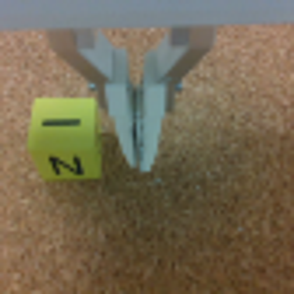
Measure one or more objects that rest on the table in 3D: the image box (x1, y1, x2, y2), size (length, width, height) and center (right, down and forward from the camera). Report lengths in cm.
yellow cube: [28, 98, 102, 178]; [3.6, 3.3, 3.9]; [-4.4, -0.3, 21.1] cm

